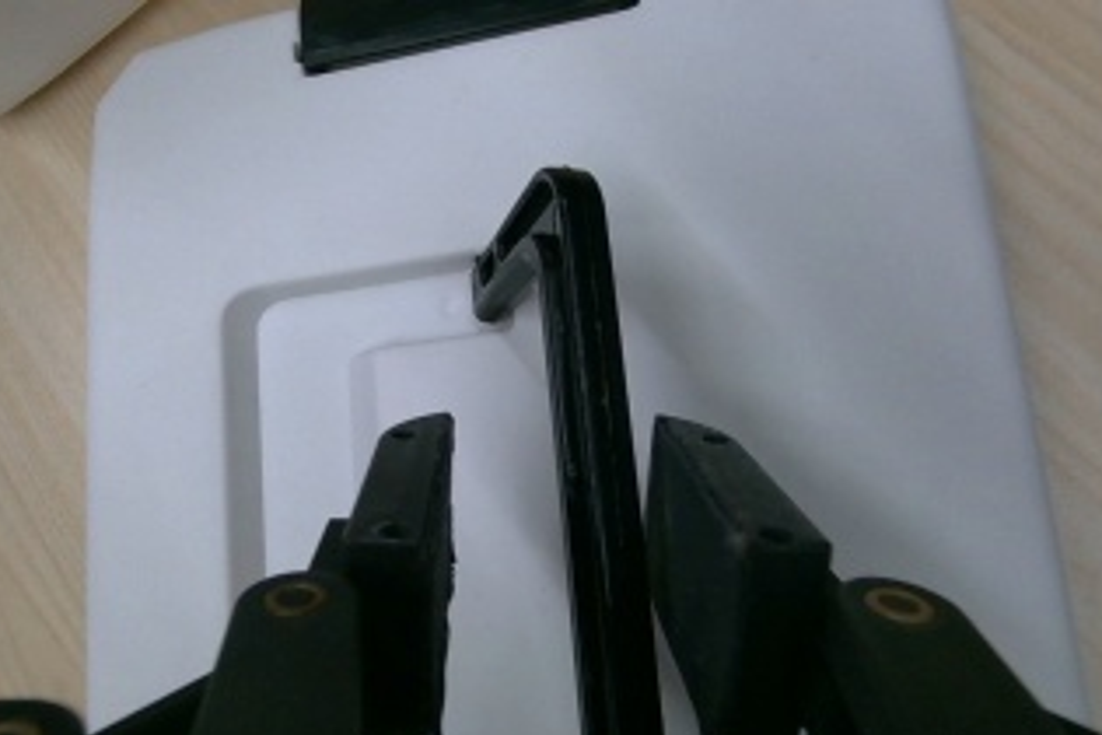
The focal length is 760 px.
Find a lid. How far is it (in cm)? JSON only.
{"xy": [820, 225], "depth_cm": 13.5}
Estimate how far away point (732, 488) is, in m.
0.078
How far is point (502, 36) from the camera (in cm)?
14.9
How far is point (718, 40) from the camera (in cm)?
14.1
